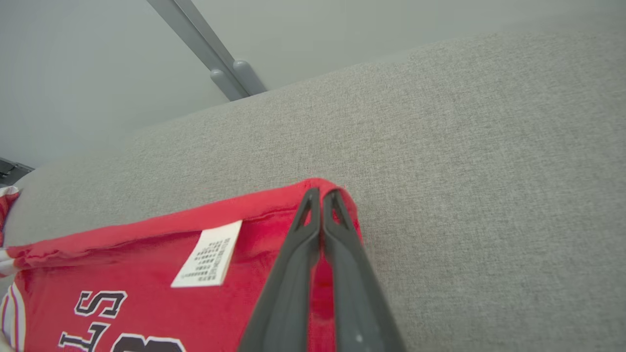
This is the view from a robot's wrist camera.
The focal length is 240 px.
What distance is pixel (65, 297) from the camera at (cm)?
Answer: Somewhere near 22.7 cm.
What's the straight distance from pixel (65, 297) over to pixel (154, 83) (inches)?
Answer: That's roughly 21.9 in.
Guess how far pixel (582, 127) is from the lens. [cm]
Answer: About 16.0 cm.
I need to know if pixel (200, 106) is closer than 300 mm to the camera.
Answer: No
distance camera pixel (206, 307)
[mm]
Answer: 177 mm, roughly.
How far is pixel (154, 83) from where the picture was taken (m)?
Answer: It's about 0.617 m away.
